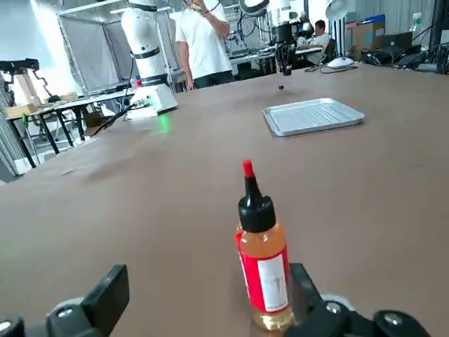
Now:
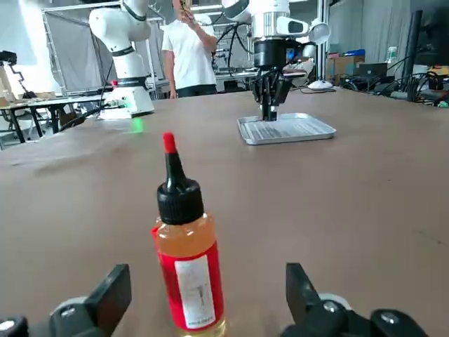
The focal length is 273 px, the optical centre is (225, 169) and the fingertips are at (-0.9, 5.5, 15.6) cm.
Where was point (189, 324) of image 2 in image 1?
[267, 307]
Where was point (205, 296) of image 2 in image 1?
[281, 286]
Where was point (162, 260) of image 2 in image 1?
[245, 259]
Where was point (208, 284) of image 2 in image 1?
[282, 277]
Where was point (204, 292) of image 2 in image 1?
[280, 283]
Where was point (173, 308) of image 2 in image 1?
[253, 296]
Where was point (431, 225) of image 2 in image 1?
out of view
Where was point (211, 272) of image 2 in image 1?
[285, 267]
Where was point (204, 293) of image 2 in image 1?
[280, 284]
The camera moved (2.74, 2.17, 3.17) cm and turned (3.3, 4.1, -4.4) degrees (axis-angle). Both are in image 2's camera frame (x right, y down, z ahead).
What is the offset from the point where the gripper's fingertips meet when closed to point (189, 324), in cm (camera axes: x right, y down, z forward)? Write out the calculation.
In image 1: (267, 307)
Lens distortion: small
Corrected for the turn = (267, 307) rotated by (-3.3, -4.1, 4.4) degrees = (237, 328)
Shift in x = 237 - 189 = 48 px
Pixels from centre = 237 - 225 = 12 px
Depth = (focal length · move right - pixels from centre · move ahead) / shift = (273 · 2.74 - 12 · 3.17) / 48 = (748.02 - 38.04) / 48 = 709.98 / 48 = 14.8 cm
Right of the camera = (x - centre x) · depth / focal length = (189 - 225) · 14.8 / 273 = -2.0 cm
Down from the camera = (y - centre y) · depth / focal length = (324 - 169) · 14.8 / 273 = 8.4 cm
Offset = (right, down, depth) - fingertips = (-2.0, 8.4, 14.8) - (-0.9, 5.5, 15.6) = (-1.1, 2.9, -0.8) cm
Is that point where the fingertips would close? no
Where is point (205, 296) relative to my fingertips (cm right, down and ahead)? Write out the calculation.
In image 1: (281, 286)
Lens distortion: small
Corrected for the turn = (281, 286) rotated by (-3.3, -4.1, 4.4) degrees = (252, 307)
Shift in x = 252 - 205 = 47 px
Pixels from centre = 252 - 225 = 27 px
Depth = (focal length · move right - pixels from centre · move ahead) / shift = (273 · 2.74 - 27 · 3.17) / 47 = (748.02 - 85.59) / 47 = 662.43 / 47 = 14.1 cm
Right of the camera = (x - centre x) · depth / focal length = (205 - 225) · 14.1 / 273 = -1.0 cm
Down from the camera = (y - centre y) · depth / focal length = (296 - 169) · 14.1 / 273 = 6.6 cm
Offset = (right, down, depth) - fingertips = (-1.0, 6.6, 14.1) - (-0.9, 5.5, 15.6) = (-0.1, 1.1, -1.5) cm
Is that point where the fingertips would close? yes
